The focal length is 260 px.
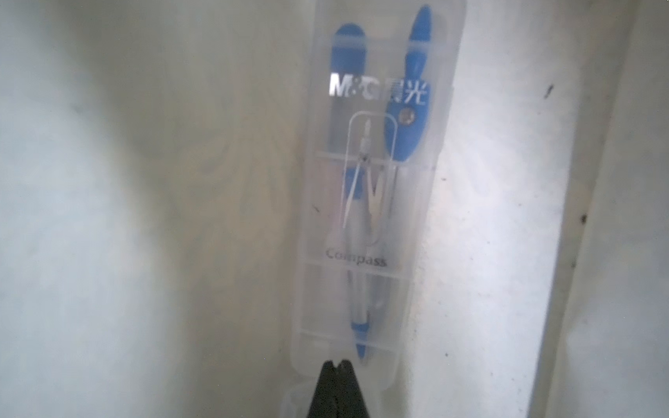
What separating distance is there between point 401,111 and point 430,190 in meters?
0.028

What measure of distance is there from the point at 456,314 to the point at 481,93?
0.262ft

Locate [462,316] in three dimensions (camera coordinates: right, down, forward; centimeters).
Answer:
(5.3, 4.2, 10.9)

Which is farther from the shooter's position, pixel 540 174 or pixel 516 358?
pixel 516 358

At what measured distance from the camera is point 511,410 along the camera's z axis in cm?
12.9

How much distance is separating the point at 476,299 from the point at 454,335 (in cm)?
1.7

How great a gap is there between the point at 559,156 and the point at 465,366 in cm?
8.5

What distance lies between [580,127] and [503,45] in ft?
0.128

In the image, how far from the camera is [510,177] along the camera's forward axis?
0.096 metres

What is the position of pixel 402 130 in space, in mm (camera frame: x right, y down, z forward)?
(23, -25, 93)

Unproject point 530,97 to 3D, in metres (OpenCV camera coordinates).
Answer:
(0.067, -0.036, 0.093)

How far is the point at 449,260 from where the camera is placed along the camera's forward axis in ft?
0.342

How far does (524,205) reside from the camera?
9.7 cm

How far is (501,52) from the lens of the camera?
3.68 inches

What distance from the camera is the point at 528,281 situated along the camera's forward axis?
0.103 metres

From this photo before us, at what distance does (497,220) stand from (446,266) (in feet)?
0.081

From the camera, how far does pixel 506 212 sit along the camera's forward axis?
0.099m

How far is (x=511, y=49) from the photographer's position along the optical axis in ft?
0.307

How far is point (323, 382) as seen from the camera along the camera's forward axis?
3.11 inches

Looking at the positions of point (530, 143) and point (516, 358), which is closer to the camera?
point (530, 143)
